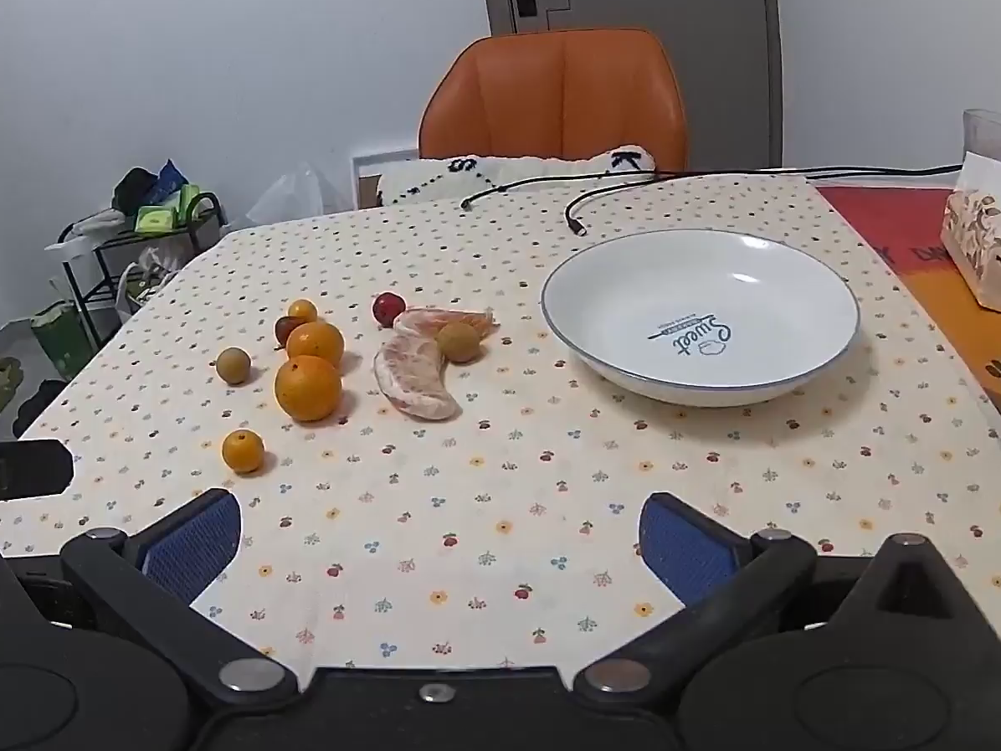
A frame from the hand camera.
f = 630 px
Measuring each object's horizontal distance from the right edge of the image, which is farther, the peeled pomelo segment @ (408, 365) or the tan round fruit @ (231, 365)?
(a) the peeled pomelo segment
(b) the tan round fruit
Answer: b
Panning which way, left or right, would be sensible if you want the tan round fruit @ (231, 365) centred in the shot?
(a) right
(b) left
Answer: b
